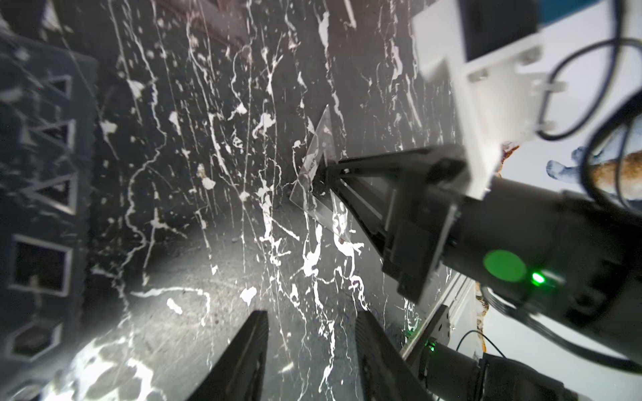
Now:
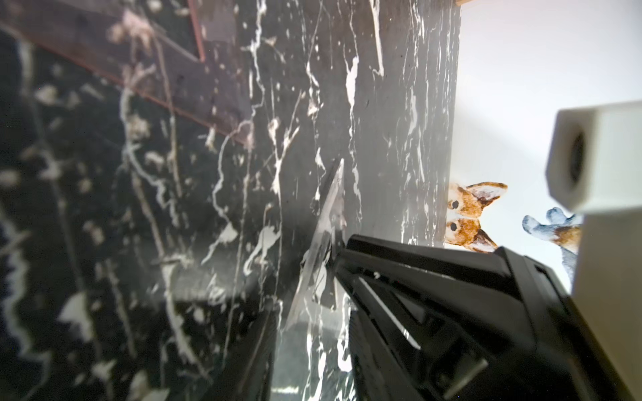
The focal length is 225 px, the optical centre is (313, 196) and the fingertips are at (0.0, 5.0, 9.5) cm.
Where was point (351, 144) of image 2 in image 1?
[329, 75]
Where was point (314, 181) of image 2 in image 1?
[298, 94]
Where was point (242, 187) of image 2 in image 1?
[247, 84]
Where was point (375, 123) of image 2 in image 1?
[351, 62]
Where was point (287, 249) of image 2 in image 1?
[281, 133]
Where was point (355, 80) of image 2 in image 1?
[327, 29]
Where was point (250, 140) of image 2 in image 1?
[250, 57]
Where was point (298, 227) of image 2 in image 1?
[288, 121]
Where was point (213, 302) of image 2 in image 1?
[235, 145]
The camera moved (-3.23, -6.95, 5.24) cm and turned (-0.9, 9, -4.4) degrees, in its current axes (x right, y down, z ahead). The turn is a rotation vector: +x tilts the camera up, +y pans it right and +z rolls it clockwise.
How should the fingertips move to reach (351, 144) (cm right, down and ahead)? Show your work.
Same point in image 1: (329, 75)
Lens distortion: small, but non-square pixels can throw off triangulation
Depth ≈ 13.7 cm
Right of the camera ≈ 2.3 cm
Down from the camera ≈ -3.0 cm
Offset = (right, down, depth) − fingertips = (2.3, -3.0, 13.7) − (0.0, 5.0, 9.5) = (2.3, -8.0, 4.2) cm
Is that point where the fingertips would close? no
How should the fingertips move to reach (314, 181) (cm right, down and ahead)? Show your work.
Same point in image 1: (298, 94)
Lens distortion: small, but non-square pixels can throw off triangulation
Depth ≈ 11.2 cm
Right of the camera = (x − centre x) × depth ÷ focal length = (314 − 313) × 11.2 ÷ 225 = 0.0 cm
Down from the camera = (y − centre y) × depth ÷ focal length = (181 − 196) × 11.2 ÷ 225 = -0.7 cm
Offset = (right, down, depth) − fingertips = (0.0, -0.7, 11.2) − (0.0, 5.0, 9.5) = (0.0, -5.7, 1.7) cm
Is that point where the fingertips would close? no
